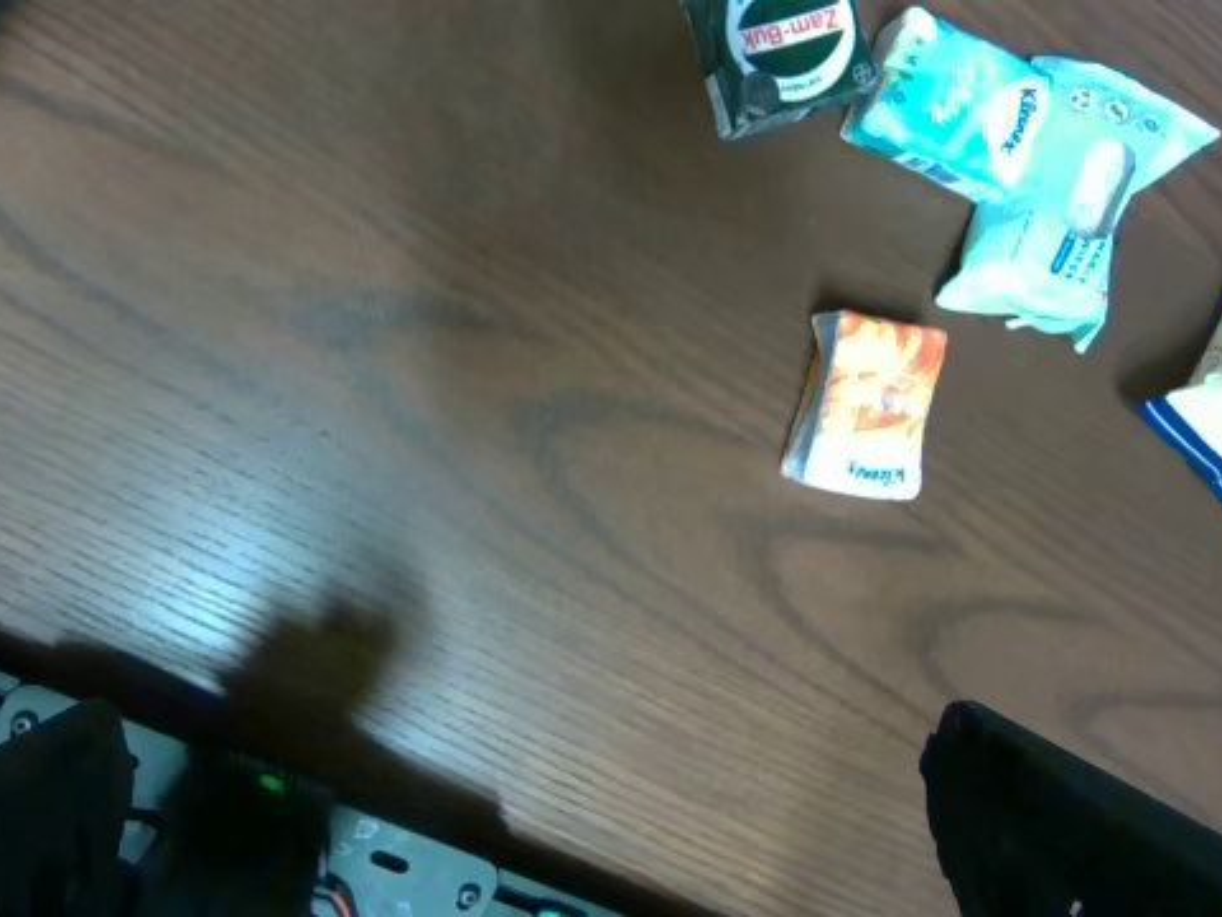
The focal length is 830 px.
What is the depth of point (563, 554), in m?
0.354
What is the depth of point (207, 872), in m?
0.304
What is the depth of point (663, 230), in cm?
35.1
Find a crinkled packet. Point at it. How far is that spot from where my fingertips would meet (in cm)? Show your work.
Where the fingertips would meet: pixel (512, 753), depth ~ 9.5 cm
Crinkled packet: pixel (879, 360), depth ~ 33.4 cm
Forward = object depth - fingertip depth = 33.4 - 9.5 = 23.9 cm
Right of the fingertips ~ 14.6 cm
Down from the fingertips ~ -7.4 cm
Straight-line distance = sqrt(forward**2 + right**2 + down**2) = sqrt(23.9**2 + 14.6**2 + (-7.4)**2) = 29.0 cm
